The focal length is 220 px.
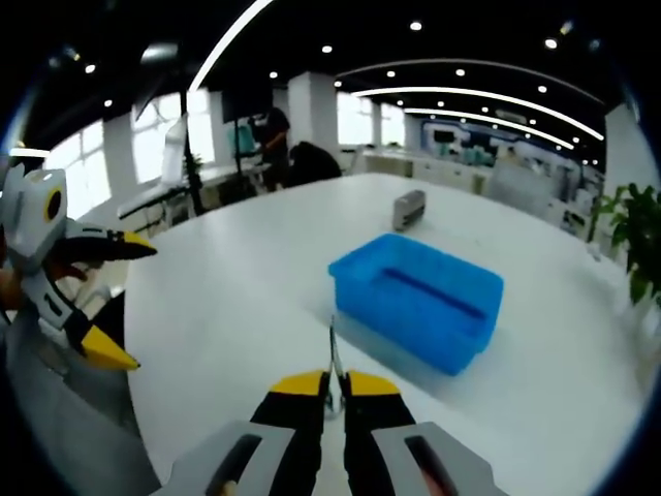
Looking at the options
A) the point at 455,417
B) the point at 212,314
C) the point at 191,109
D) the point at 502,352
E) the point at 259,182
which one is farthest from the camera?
the point at 191,109

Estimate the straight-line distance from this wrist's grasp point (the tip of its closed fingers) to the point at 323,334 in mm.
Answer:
94

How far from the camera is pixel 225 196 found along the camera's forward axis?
7.664 ft

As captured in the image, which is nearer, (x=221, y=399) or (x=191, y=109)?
(x=221, y=399)

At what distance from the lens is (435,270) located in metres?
0.257

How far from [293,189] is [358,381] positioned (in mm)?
792

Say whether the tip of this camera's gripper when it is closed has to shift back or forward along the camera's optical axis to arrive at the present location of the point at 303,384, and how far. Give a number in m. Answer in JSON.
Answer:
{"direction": "back", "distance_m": 0.043}

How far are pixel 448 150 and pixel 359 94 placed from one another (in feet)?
8.092

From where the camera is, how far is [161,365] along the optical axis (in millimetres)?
164

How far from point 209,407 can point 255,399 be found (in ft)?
0.151

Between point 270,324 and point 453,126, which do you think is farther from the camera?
point 453,126

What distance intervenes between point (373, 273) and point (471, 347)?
171 millimetres

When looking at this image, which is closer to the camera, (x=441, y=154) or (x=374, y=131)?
(x=441, y=154)

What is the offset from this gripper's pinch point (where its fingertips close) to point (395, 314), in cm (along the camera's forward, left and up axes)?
(6.0, -5.1, 1.6)

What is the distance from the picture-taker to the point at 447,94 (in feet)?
11.127

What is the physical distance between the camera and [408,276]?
0.939 feet

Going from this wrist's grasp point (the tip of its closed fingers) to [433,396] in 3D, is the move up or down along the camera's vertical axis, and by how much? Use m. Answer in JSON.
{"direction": "down", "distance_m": 0.053}

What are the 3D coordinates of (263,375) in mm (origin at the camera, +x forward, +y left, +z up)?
(173, 63, -103)

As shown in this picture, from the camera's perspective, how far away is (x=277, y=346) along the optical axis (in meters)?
0.203

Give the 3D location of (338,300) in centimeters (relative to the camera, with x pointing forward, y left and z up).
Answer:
(24.1, -0.6, -4.2)

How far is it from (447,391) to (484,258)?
0.937 feet

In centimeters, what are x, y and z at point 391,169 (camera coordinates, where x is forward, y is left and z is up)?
(321.1, -94.4, 149.3)

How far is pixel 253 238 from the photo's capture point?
42.4cm

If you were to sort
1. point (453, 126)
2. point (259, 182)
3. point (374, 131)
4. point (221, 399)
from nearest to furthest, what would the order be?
1. point (221, 399)
2. point (259, 182)
3. point (453, 126)
4. point (374, 131)

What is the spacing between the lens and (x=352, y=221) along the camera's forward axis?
0.481 metres

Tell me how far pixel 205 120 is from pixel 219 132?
1.368 ft

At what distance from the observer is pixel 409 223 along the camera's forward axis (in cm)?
43.0
